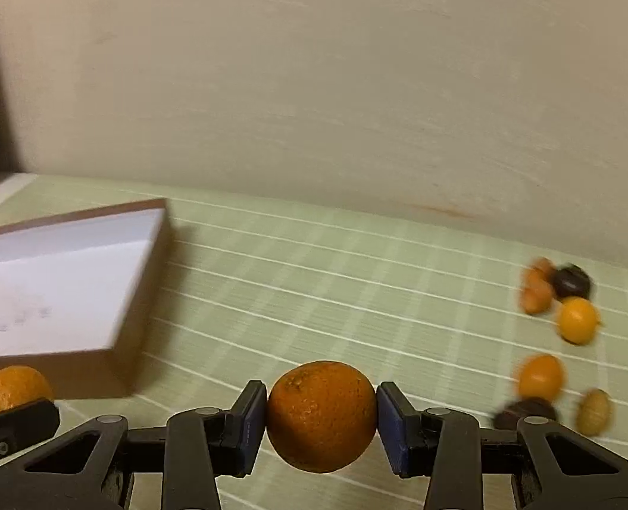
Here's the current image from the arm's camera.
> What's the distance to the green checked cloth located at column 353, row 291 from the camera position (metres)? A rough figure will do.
0.35 m
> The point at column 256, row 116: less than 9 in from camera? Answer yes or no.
no
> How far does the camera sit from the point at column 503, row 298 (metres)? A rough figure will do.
0.34 m
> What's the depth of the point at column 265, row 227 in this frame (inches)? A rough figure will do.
17 in
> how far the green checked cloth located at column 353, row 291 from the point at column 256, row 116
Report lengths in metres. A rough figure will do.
0.24 m
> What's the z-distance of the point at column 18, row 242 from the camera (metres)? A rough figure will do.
0.42 m
